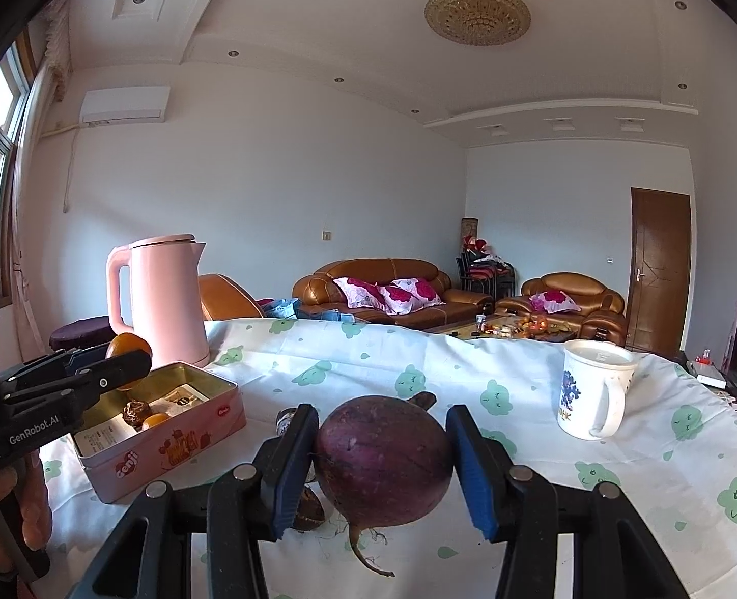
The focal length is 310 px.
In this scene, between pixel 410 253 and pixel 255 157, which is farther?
pixel 410 253

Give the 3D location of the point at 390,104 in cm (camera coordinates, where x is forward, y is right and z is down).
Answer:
(335.6, 24.2, -245.0)

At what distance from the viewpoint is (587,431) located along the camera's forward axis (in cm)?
25.7

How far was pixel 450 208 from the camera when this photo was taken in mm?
4391

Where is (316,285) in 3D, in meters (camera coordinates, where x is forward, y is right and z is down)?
(2.724, -0.453, -0.124)

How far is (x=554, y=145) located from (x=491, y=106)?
3.765ft

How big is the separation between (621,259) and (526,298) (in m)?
1.466

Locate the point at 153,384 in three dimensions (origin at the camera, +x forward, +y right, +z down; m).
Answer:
(0.337, -0.292, 0.106)

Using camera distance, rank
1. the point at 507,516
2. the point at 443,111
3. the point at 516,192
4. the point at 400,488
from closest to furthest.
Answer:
the point at 507,516 < the point at 400,488 < the point at 443,111 < the point at 516,192

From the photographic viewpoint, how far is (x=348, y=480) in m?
0.082

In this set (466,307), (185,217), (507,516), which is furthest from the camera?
(466,307)

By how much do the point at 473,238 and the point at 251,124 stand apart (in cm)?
334.1

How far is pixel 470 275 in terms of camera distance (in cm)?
401.9

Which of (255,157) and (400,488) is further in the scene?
(255,157)

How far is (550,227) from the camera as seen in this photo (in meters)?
3.651

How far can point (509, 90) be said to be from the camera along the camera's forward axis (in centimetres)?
267.3

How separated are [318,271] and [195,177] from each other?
58.49 inches

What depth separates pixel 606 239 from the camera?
3087 millimetres

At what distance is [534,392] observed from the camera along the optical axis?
1.191 ft

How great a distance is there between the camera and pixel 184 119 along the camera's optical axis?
2016 mm

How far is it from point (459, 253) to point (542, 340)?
9.783 feet

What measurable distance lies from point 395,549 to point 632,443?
0.288 m

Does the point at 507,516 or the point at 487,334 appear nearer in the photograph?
the point at 507,516
